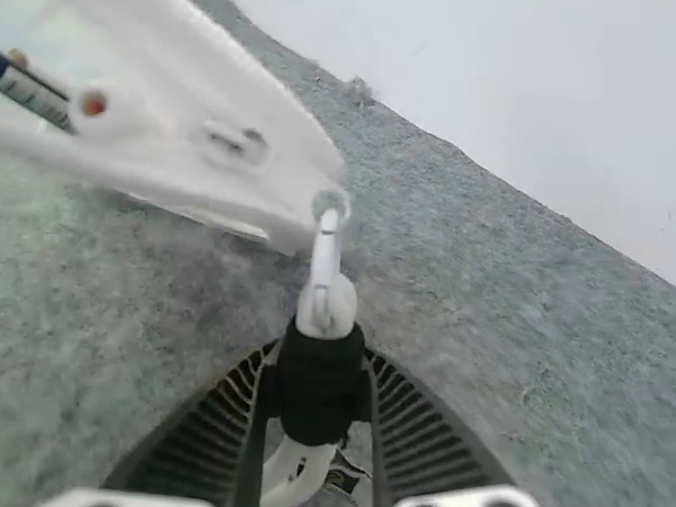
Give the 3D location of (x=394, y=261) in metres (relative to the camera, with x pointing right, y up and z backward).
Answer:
(0.035, -0.005, -0.303)

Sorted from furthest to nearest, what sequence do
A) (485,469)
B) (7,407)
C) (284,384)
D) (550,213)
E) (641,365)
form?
(550,213) > (641,365) > (7,407) > (284,384) > (485,469)

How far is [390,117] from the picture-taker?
1.516ft

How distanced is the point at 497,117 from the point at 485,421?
0.863 feet

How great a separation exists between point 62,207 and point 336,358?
0.225 meters

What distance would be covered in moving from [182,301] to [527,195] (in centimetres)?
29.7

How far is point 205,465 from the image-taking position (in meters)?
0.084

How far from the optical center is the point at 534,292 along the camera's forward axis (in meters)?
0.321

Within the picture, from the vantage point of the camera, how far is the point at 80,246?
10.11 inches

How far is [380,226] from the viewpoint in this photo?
330 mm

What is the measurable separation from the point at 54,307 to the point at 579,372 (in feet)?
0.896

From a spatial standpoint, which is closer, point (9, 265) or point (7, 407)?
point (7, 407)

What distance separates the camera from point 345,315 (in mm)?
118

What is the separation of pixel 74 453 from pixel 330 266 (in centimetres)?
13.4

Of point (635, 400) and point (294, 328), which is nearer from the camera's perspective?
point (294, 328)

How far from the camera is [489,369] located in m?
0.255

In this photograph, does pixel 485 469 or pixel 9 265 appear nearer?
pixel 485 469

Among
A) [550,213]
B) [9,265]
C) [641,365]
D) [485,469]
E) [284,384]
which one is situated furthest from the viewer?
[550,213]

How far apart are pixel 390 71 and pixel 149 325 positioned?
1.073 feet

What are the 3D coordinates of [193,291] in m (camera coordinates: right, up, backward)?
(-0.072, -0.019, -0.250)

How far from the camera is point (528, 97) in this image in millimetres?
381

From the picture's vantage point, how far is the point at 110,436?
189mm

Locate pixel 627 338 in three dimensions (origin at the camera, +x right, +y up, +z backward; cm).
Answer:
(18.7, -5.5, -31.7)
